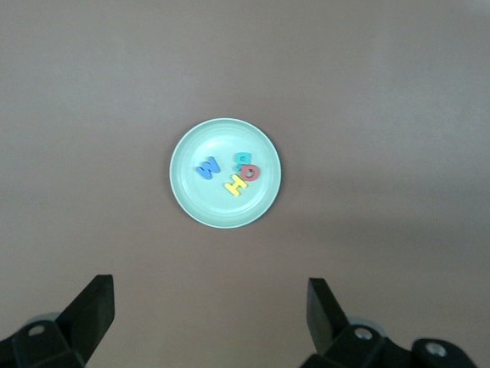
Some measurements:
the pale mint green plate @ <221, 138> width across (millimetres): 200
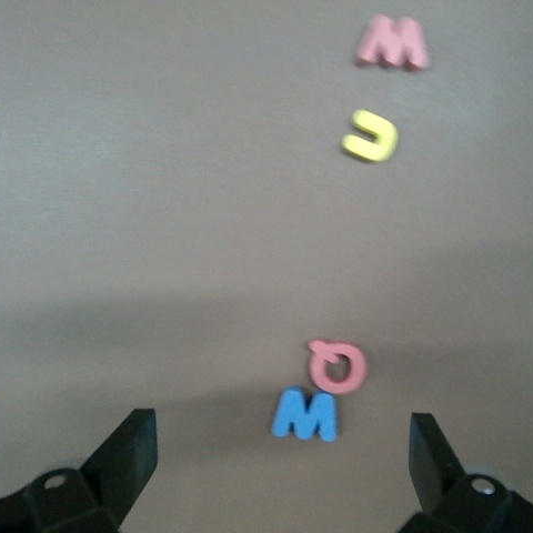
the small pink letter @ <325, 352> width across (millimetres): 34
